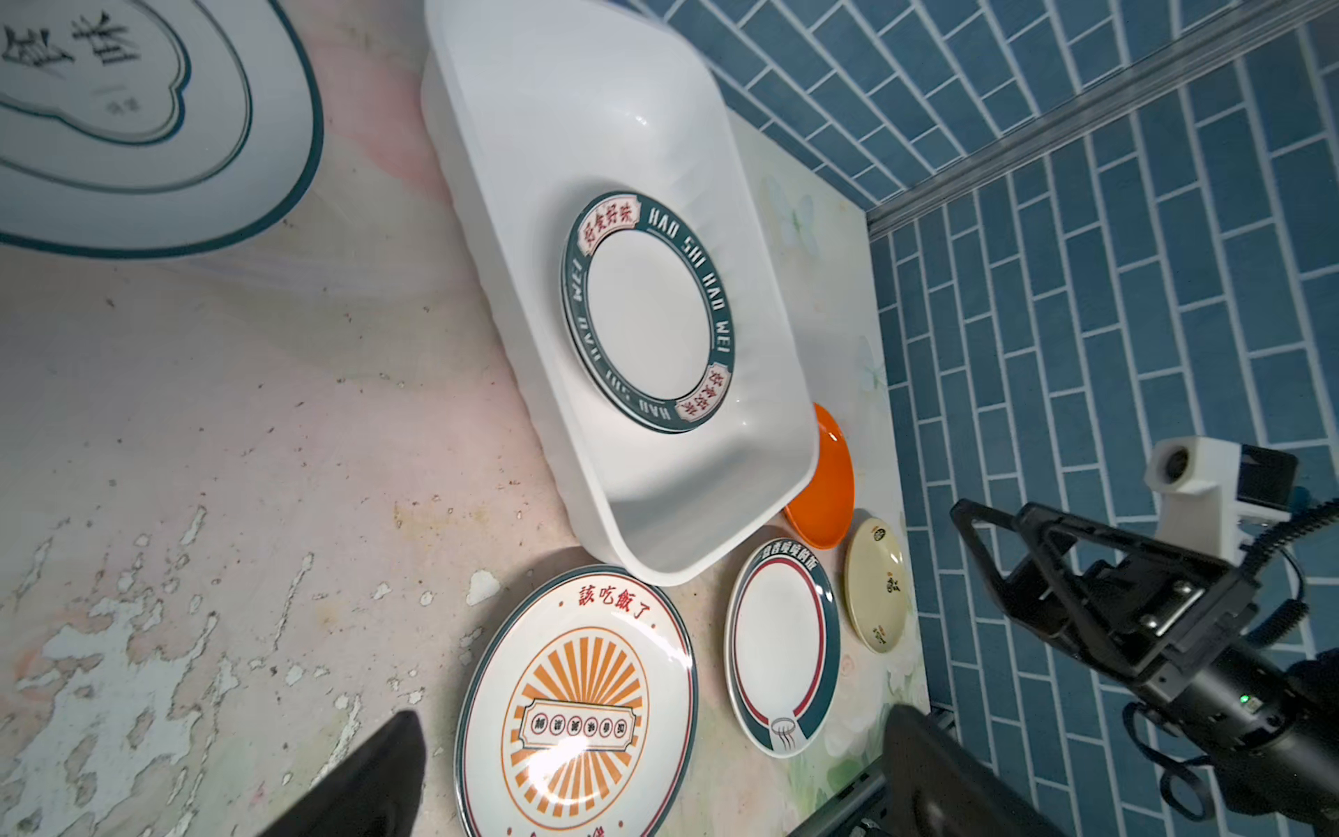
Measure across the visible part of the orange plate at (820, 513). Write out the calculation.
Real span: about 13.3 cm
Edge pixels: (809, 544), (841, 433)
Span in the image = sqrt((841 - 809)^2 + (544 - 433)^2) = 116 px
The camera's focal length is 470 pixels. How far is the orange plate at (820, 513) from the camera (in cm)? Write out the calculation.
Depth = focal length * real span / span in the image = 470 * 13.3 / 116 = 53.9 cm
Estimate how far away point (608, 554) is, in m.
0.283
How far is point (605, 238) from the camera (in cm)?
35.9
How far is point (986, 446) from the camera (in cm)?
67.6
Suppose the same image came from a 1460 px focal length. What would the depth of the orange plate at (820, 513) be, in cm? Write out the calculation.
Depth = focal length * real span / span in the image = 1460 * 13.3 / 116 = 167.4 cm
